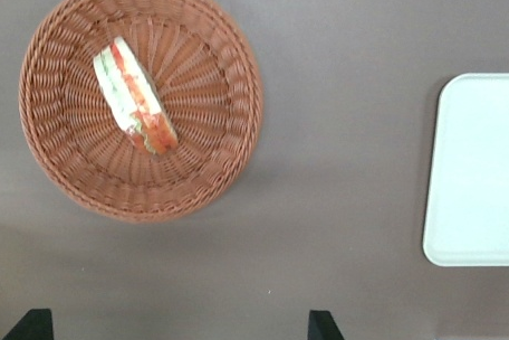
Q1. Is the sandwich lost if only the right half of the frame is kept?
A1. Yes.

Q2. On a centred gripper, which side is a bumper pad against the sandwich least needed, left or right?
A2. Right.

